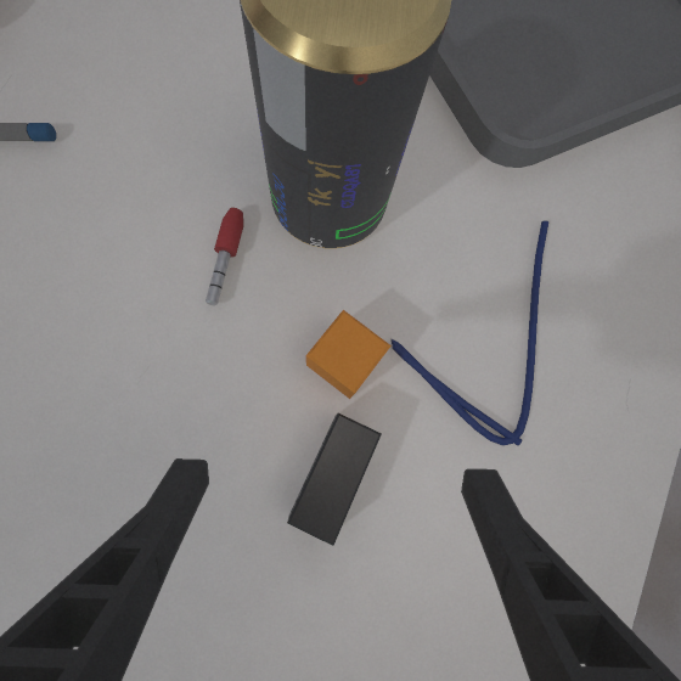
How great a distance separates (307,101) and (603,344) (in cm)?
20.3

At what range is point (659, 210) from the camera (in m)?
0.257

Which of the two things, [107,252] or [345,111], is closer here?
[345,111]

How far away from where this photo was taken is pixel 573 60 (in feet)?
0.906

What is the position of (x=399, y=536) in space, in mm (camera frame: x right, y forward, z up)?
(29, 202, -95)

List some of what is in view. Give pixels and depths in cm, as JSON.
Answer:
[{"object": "cube", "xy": [347, 354], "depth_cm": 19.2}, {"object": "block", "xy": [333, 479], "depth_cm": 18.3}, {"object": "can", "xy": [338, 105], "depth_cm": 13.2}, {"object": "plug", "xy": [225, 251], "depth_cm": 22.1}]

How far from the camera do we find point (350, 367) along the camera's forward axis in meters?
0.191

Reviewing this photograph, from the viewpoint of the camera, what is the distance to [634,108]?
25.2cm

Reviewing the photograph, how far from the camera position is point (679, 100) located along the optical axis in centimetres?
26.9

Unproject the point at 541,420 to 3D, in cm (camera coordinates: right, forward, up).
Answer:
(10.7, 22.0, -4.2)

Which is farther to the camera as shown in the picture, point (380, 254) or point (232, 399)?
point (380, 254)

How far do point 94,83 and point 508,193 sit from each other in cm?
25.8

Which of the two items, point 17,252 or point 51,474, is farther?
point 17,252

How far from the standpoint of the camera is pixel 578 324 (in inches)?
9.25

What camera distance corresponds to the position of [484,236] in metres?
0.244

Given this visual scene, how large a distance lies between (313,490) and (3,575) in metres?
0.145

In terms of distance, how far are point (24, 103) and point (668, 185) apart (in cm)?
39.3

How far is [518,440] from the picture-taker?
0.213 metres
